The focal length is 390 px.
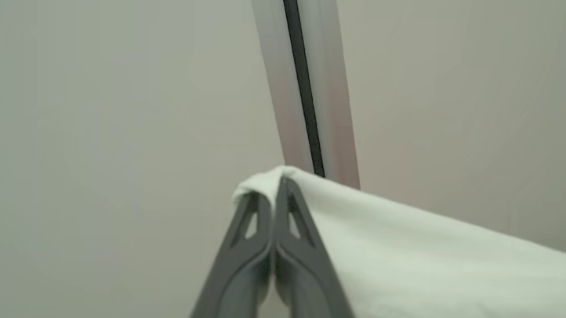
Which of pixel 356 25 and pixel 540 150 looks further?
pixel 540 150

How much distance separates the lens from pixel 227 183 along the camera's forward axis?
42.2cm

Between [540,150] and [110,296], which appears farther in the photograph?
[540,150]

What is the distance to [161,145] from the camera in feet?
1.30

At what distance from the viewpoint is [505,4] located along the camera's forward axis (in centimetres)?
43.8

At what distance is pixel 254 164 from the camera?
42.3 centimetres

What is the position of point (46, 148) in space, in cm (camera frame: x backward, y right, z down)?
(-37.1, -23.7, -1.1)

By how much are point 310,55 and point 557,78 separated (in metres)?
0.31

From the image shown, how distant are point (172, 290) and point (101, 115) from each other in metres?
0.21

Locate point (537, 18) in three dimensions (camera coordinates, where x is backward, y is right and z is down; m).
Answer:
(-0.451, 0.289, -0.160)

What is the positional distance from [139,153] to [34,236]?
144mm

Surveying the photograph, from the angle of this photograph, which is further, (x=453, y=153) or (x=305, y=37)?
(x=453, y=153)

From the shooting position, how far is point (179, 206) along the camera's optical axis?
416 millimetres

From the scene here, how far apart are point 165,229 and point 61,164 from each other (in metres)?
0.13

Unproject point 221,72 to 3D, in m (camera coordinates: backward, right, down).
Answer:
(-0.392, -0.063, -0.089)

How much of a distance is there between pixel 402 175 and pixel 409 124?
0.06 metres

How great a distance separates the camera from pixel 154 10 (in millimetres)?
364

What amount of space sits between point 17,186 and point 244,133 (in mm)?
239

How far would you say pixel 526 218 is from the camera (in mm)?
519

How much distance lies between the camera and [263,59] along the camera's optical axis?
399mm

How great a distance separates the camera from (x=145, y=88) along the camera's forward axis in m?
0.38
